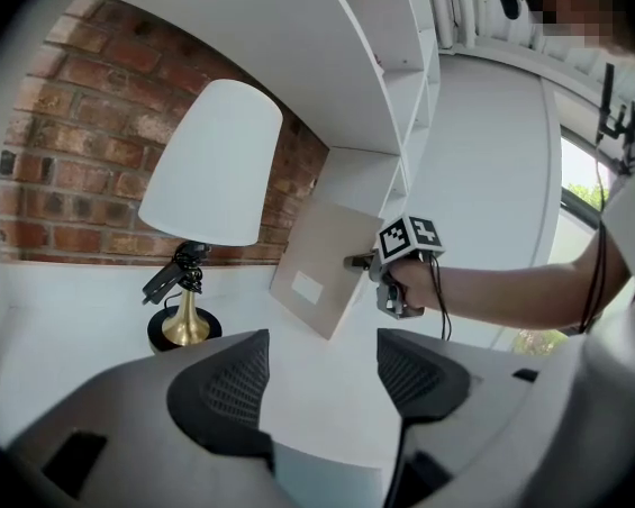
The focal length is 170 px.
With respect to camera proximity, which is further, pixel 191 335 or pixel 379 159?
pixel 379 159

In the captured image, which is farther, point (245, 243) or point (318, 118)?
point (318, 118)

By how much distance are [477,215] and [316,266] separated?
702 mm

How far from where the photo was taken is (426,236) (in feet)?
0.743

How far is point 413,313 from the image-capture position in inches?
10.15

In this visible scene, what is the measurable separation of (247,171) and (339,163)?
383mm

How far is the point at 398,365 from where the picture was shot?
0.067 meters

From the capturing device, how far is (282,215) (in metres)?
0.567

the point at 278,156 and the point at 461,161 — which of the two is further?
the point at 461,161

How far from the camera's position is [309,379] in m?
0.278

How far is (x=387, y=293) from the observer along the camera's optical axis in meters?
0.275

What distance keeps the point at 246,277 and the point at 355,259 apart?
30.1 centimetres

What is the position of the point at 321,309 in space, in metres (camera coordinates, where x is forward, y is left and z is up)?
(0.416, -0.011, -0.140)

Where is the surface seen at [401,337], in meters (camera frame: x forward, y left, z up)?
(0.071, -0.039, -0.040)

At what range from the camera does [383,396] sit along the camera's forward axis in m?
0.277

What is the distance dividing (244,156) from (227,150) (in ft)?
0.062

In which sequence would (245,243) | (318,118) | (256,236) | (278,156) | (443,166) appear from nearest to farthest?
(245,243), (256,236), (318,118), (278,156), (443,166)

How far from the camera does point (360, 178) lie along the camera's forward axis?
1.423 feet

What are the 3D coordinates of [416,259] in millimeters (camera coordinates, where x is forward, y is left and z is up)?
(241, -153, -9)

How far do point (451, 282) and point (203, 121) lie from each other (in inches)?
13.65

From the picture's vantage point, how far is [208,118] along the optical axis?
123 millimetres

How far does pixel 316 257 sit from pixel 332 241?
6.0cm

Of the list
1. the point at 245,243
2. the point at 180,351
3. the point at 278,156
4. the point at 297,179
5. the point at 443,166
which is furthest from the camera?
the point at 443,166
